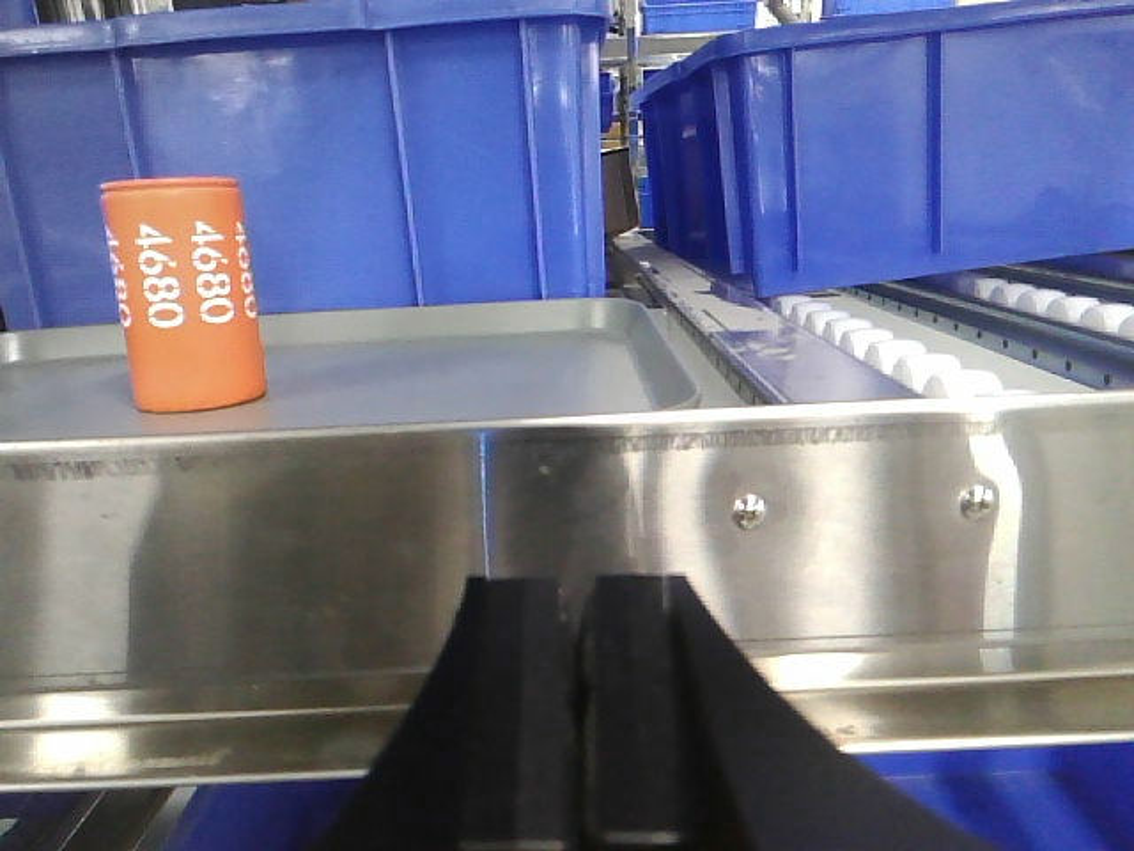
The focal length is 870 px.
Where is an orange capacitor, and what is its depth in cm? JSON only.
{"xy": [181, 293], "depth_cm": 31.7}
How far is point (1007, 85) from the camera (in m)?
0.594
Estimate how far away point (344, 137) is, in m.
0.461
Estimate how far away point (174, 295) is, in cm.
31.7
